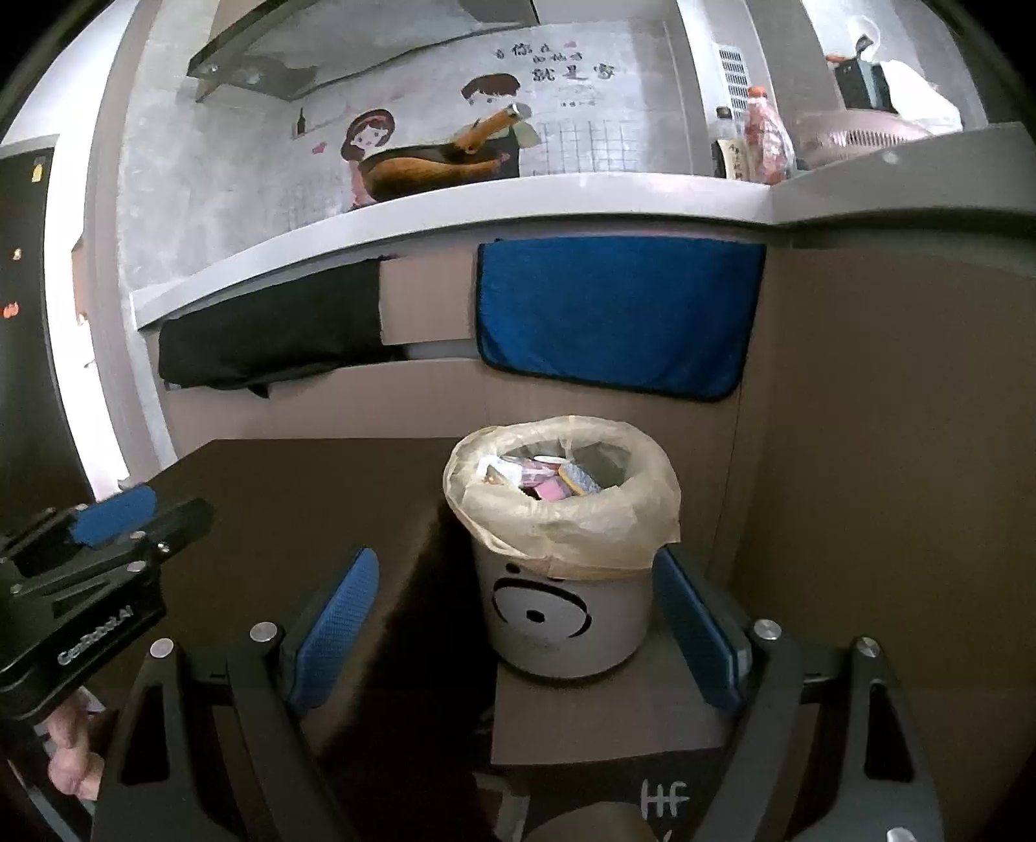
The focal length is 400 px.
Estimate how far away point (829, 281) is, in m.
0.299
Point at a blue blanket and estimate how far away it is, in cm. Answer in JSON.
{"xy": [641, 314], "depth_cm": 47.3}
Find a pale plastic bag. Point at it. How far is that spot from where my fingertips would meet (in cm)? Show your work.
Where the fingertips would meet: at (519, 549), depth ~ 12.9 cm
Pale plastic bag: at (609, 533), depth ~ 34.6 cm
Forward = object depth - fingertip depth = 34.6 - 12.9 = 21.7 cm
Right of the fingertips ~ 8.3 cm
Down from the fingertips ~ 4.8 cm
Straight-line distance = sqrt(forward**2 + right**2 + down**2) = sqrt(21.7**2 + 8.3**2 + 4.8**2) = 23.7 cm
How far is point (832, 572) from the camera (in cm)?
31.1
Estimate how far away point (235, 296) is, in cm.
57.9
